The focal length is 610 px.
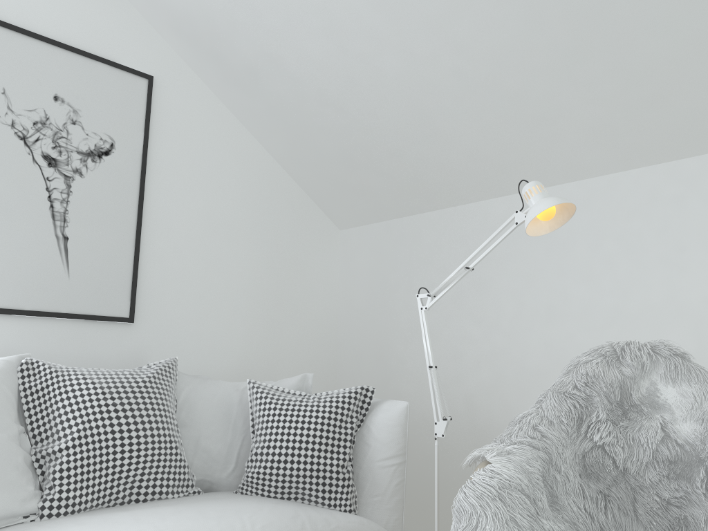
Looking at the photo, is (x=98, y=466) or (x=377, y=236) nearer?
(x=98, y=466)

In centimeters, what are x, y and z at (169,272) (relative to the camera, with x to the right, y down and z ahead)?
(-80, 3, 264)

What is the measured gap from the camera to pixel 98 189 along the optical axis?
2451 mm

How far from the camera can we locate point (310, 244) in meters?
3.23

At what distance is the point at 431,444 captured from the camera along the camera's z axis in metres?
2.76

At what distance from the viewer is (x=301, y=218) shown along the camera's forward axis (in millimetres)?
3202

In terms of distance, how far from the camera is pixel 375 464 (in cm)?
202

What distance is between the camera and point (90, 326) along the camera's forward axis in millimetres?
2380

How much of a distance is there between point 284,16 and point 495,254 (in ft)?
4.26

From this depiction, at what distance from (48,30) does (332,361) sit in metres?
1.98

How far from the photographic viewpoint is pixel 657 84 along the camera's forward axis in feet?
6.48

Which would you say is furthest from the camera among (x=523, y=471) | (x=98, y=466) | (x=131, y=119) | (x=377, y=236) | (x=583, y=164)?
(x=377, y=236)

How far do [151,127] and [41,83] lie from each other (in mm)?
455

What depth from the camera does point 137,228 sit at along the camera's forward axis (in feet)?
8.34

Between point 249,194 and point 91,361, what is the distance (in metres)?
1.07

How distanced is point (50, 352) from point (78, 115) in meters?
0.93

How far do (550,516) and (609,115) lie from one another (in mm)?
1396

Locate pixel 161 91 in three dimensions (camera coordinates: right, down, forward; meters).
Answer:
(-0.85, -0.77, 2.70)

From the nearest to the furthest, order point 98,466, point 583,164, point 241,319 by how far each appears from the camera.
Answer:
point 98,466 → point 583,164 → point 241,319

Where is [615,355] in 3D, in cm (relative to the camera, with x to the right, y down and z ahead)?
(72, 25, 168)

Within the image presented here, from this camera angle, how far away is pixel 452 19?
2.08 metres

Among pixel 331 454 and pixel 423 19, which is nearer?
pixel 331 454

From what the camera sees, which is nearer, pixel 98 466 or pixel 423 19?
pixel 98 466
